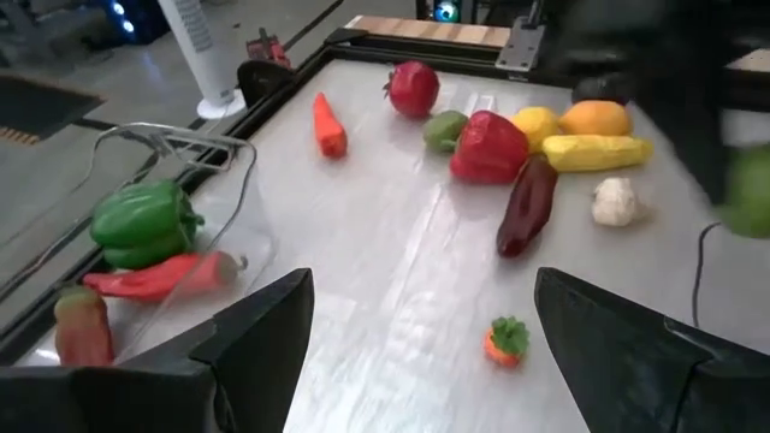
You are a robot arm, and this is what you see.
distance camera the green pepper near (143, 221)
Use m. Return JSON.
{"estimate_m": 0.339}
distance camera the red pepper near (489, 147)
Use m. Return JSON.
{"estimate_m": 0.389}
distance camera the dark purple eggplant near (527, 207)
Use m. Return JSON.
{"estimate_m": 0.362}
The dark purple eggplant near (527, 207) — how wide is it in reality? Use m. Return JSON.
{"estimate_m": 0.038}
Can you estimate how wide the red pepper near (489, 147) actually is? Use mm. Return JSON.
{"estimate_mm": 73}
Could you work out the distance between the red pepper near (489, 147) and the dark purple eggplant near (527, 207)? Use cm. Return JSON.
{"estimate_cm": 7.3}
